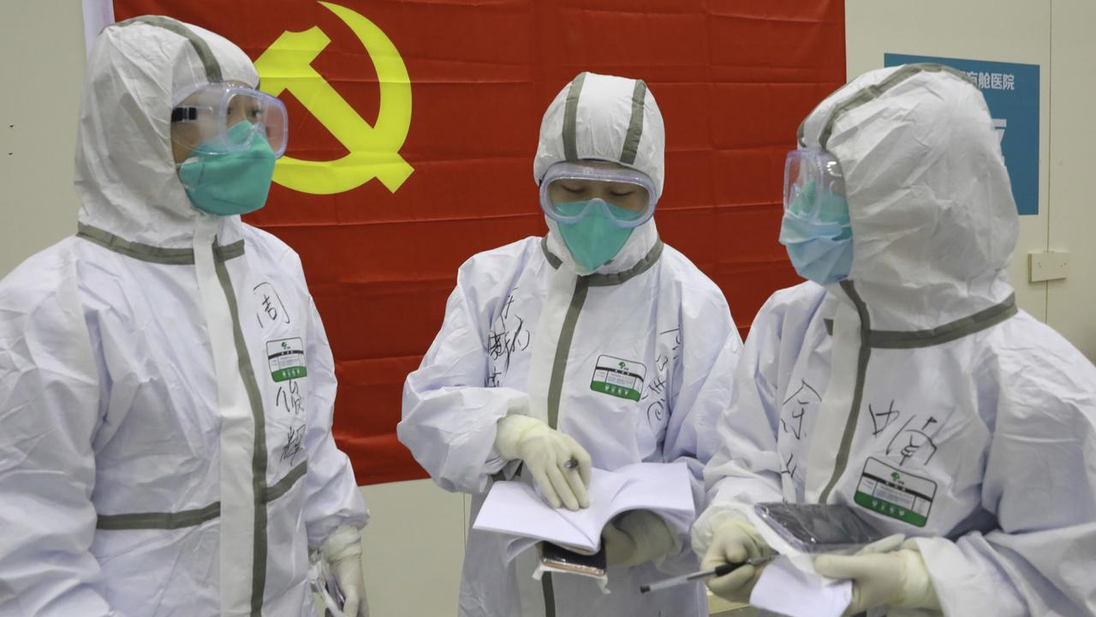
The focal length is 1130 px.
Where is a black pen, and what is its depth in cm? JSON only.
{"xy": [701, 574], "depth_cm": 120.5}
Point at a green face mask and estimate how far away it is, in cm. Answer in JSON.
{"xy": [230, 175], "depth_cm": 138.1}
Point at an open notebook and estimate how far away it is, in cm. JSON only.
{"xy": [602, 508], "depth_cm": 136.6}
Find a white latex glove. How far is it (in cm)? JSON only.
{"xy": [883, 577], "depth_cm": 114.0}
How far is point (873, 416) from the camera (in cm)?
125.3
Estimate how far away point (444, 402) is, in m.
1.50
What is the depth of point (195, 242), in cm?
139.5
